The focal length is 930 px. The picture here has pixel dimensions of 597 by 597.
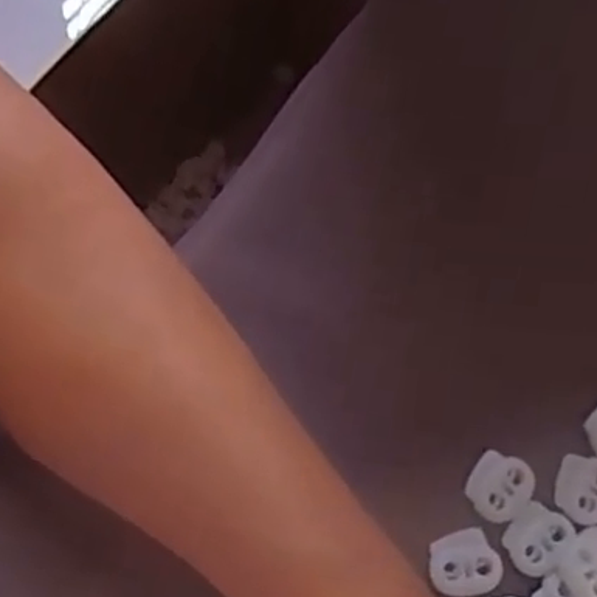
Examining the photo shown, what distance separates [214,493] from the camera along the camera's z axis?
0.779ft

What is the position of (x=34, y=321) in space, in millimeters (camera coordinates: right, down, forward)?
(-71, 6, 245)

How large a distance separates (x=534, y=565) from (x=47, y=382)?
0.527 feet

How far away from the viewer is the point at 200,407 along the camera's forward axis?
0.247 metres

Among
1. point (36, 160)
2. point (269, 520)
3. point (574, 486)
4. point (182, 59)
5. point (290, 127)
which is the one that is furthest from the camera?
point (182, 59)

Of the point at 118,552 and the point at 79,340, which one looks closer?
the point at 79,340

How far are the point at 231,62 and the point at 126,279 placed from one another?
1.451 ft

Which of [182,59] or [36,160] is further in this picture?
[182,59]

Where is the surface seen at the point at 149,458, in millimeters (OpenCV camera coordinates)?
(-40, 43, 246)

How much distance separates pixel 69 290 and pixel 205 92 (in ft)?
1.482

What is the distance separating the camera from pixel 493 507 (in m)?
0.299

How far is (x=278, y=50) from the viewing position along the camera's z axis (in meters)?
0.662

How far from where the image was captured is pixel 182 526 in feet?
0.817

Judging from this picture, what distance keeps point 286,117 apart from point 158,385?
0.468 ft

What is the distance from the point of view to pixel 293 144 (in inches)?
13.79

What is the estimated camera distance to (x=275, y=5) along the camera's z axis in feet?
2.166

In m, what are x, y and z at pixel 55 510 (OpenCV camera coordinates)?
(-0.079, 0.069, 0.292)

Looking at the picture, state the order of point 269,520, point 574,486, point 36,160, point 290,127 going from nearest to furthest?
point 269,520 → point 36,160 → point 574,486 → point 290,127

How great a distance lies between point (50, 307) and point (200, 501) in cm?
6.6

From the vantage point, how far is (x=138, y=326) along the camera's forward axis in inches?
9.88

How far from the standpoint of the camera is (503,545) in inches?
11.66

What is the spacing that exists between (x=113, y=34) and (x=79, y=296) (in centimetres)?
46.1

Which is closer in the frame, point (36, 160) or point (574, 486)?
point (36, 160)
